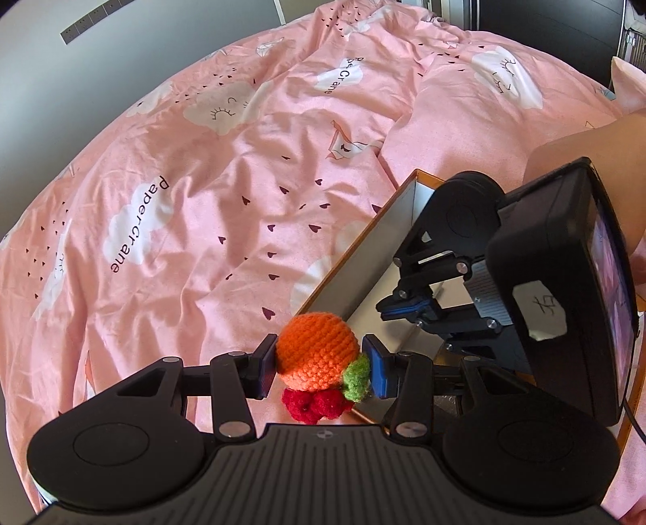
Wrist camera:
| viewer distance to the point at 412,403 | 7 centimeters |
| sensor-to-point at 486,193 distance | 12 centimeters |
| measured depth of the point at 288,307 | 30 centimeters |
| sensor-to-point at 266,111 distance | 55 centimeters |
